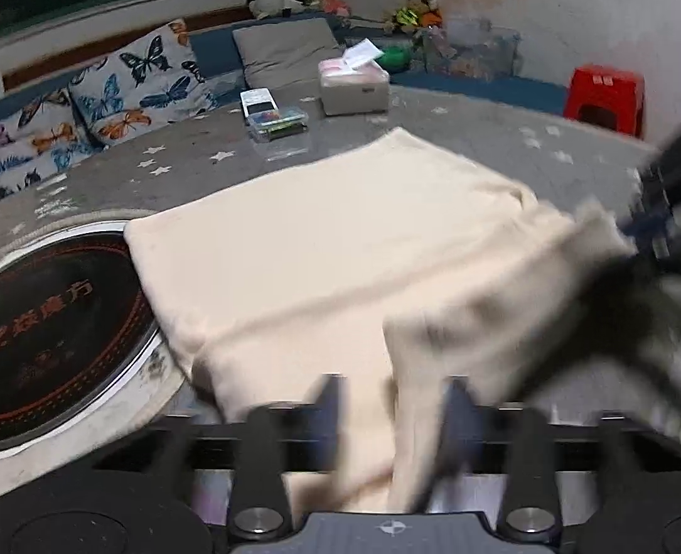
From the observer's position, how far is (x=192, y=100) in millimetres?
1968

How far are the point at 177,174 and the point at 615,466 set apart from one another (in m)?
0.482

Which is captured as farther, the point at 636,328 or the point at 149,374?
the point at 149,374

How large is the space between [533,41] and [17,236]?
2.292 metres

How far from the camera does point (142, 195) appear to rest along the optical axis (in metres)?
0.434

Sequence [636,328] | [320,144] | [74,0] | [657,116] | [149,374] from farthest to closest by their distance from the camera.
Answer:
1. [74,0]
2. [657,116]
3. [320,144]
4. [149,374]
5. [636,328]

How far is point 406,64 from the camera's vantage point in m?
2.246

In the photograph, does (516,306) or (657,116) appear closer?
(516,306)

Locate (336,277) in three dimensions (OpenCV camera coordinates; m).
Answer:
(-0.003, 0.000, 0.276)

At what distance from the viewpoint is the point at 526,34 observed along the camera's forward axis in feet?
6.419

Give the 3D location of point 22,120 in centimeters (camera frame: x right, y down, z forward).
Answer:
(-131.7, -61.9, 150.0)

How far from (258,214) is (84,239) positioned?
0.575ft

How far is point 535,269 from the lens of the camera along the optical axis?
183mm

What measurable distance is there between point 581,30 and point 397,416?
7.426 ft

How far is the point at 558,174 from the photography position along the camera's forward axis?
39.3 cm

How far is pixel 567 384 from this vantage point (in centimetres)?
19.8

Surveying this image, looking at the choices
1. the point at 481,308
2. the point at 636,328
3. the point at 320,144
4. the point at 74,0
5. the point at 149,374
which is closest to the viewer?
the point at 481,308

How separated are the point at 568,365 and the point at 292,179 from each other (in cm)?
27.8

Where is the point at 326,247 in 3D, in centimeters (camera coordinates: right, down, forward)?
(-1.0, -1.9, 30.6)

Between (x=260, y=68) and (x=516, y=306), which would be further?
(x=260, y=68)

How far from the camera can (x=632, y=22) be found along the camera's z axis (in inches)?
60.86

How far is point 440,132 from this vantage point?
50.0 cm

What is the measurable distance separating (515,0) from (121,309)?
2.350 metres
